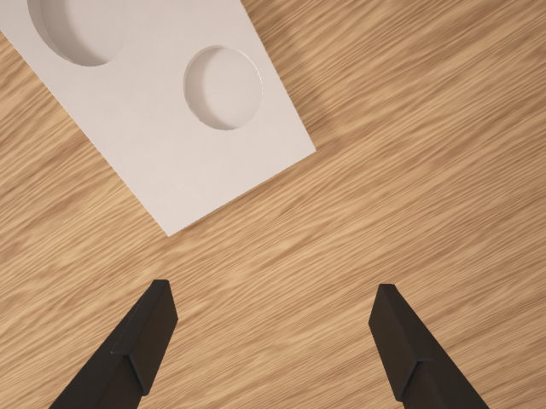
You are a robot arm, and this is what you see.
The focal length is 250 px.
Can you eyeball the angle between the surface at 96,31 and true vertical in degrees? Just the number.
90
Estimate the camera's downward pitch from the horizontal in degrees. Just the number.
71
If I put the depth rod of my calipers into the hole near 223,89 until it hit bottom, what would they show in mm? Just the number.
6
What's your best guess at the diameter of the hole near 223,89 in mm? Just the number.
50
